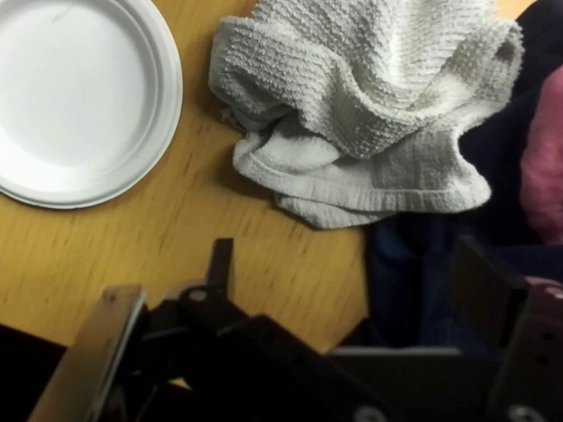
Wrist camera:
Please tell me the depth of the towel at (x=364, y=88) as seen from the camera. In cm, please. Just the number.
24.9

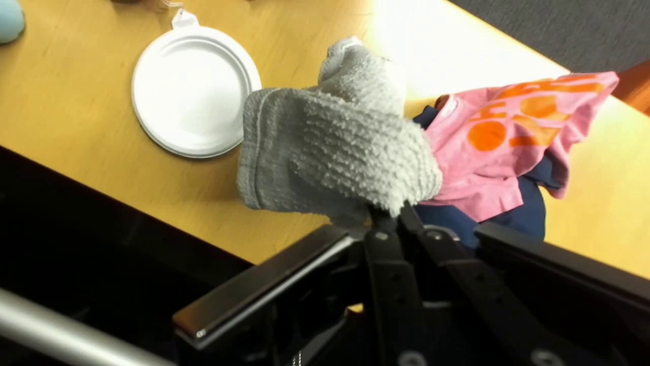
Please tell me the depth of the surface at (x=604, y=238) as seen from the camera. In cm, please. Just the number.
58.1

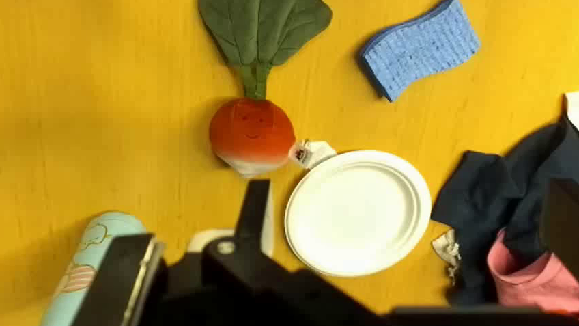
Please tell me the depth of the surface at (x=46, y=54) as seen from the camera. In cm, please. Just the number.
48.9

